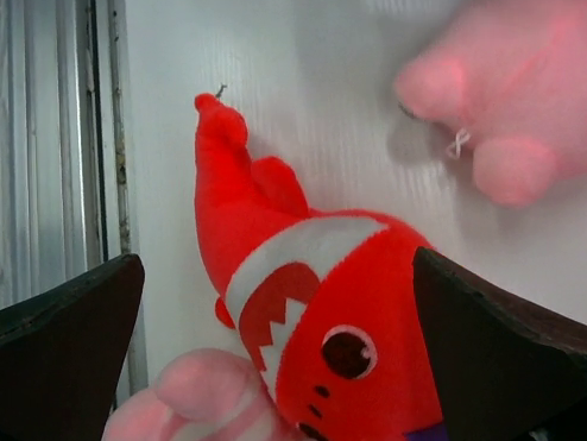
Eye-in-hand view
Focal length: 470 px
The spot at x=380, y=49 is at a depth of 12.4 inches.
Going straight from the spot at x=380, y=49 to the spot at x=389, y=350 covers 8.1 inches.
The range from the camera to the spot at x=389, y=350 is 8.0 inches.
